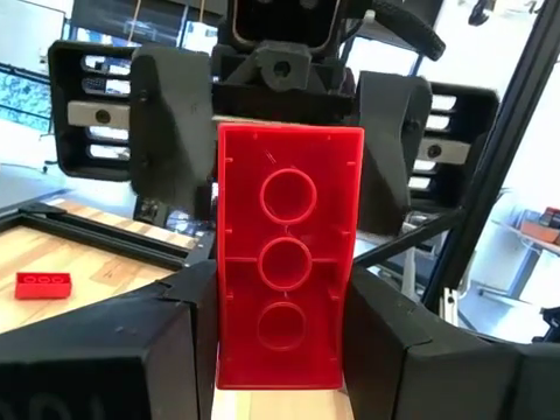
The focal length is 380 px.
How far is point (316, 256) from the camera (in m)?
0.092
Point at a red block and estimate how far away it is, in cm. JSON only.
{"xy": [289, 165], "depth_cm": 8.9}
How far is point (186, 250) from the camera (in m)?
0.723
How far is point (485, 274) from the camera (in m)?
3.634
